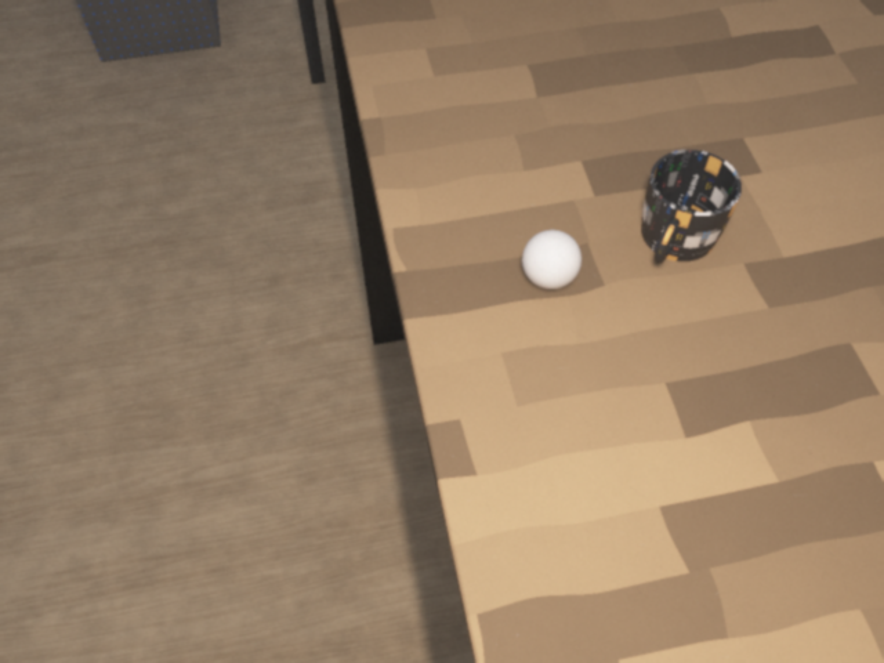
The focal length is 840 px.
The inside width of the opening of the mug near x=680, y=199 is 79 millimeters.
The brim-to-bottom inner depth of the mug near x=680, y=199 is 71 millimeters.
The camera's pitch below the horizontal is 56°.
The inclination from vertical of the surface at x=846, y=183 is 90°.
